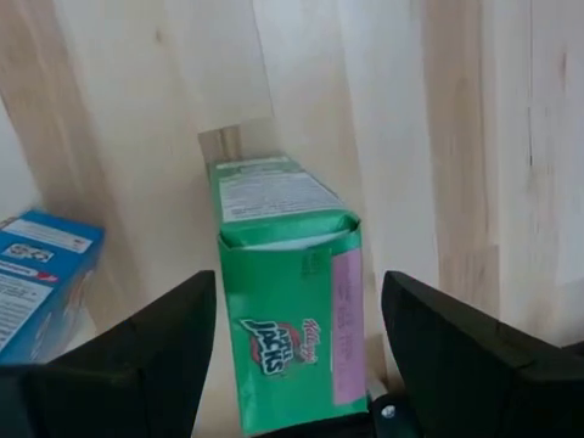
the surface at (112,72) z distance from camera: 181 millimeters
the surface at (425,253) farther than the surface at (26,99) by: 66 millimeters
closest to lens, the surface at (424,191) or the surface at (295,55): The surface at (295,55)
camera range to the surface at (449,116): 219 millimeters
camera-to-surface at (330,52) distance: 197 millimeters
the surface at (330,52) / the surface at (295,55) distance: 18 millimeters
